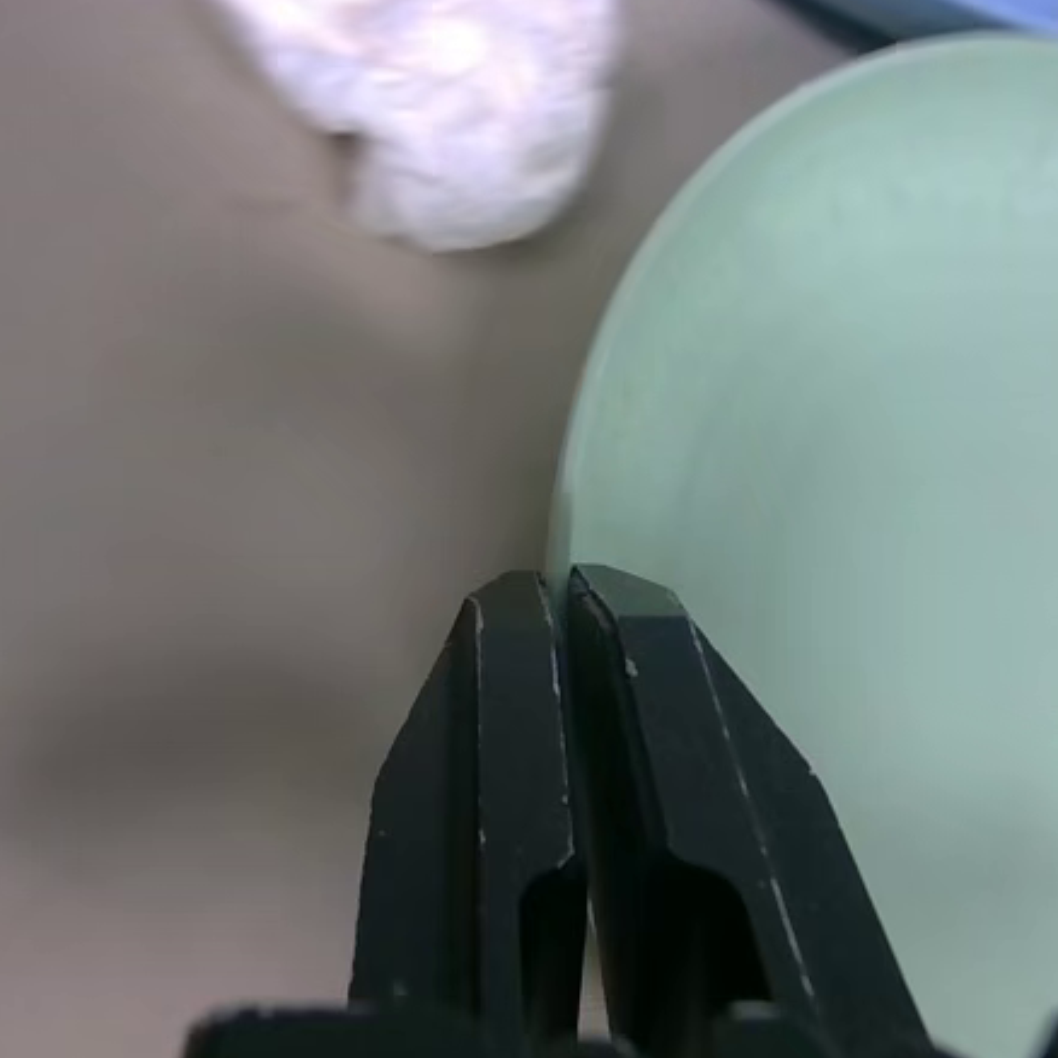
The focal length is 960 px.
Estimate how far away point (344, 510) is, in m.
0.131
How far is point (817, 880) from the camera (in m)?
0.063
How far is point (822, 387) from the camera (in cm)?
13.8
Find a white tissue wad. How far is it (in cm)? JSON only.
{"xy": [445, 39], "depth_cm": 13.7}
